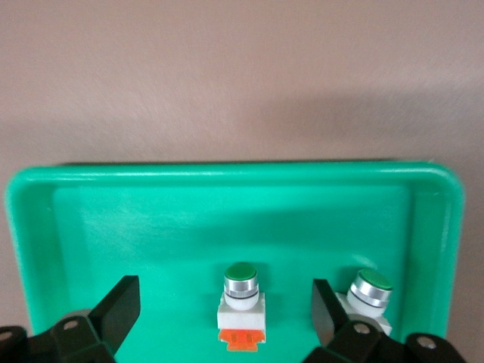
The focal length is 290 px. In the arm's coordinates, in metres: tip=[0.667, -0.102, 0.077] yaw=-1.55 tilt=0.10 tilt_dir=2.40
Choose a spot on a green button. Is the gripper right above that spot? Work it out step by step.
Green button: pixel (240, 271)
Going straight down, the gripper lands at: (239, 243)
Offset right in the picture ≈ 0.002 m
Offset up in the picture ≈ -0.019 m
Picture right, in the arm's axes = (cos(yaw), sin(yaw)) = (cos(-1.55), sin(-1.55)) = (0.021, -1.000)
Picture up, in the arm's axes = (-sin(yaw), cos(yaw)) = (1.000, 0.021)
Move = offset right × picture right + offset up × picture up = 0.002 × (0.021, -1.000) + (-0.019) × (1.000, 0.021) = (-0.019, -0.002) m
Target = tip + move = (0.667, -0.102) + (-0.019, -0.002) = (0.648, -0.104) m
Length of the move = √((-0.019)² + (-0.002)²) = 0.019 m
Lined up (within 0.02 m)? 0.019 < 0.02, so yes
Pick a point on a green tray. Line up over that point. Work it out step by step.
Green tray: pixel (170, 224)
Going straight down, the gripper lands at: (239, 243)
Offset right in the picture ≈ -0.058 m
Offset up in the picture ≈ 0.016 m
Picture right, in the arm's axes = (cos(yaw), sin(yaw)) = (cos(-1.55), sin(-1.55)) = (0.021, -1.000)
Picture up, in the arm's axes = (-sin(yaw), cos(yaw)) = (1.000, 0.021)
Move = offset right × picture right + offset up × picture up = -0.058 × (0.021, -1.000) + 0.016 × (1.000, 0.021) = (0.015, 0.058) m
Target = tip + move = (0.667, -0.102) + (0.015, 0.058) = (0.682, -0.044) m
Length of the move = √(0.015² + 0.058²) = 0.060 m
Already lined up (within 0.02 m)? 0.060 ≥ 0.02, so no
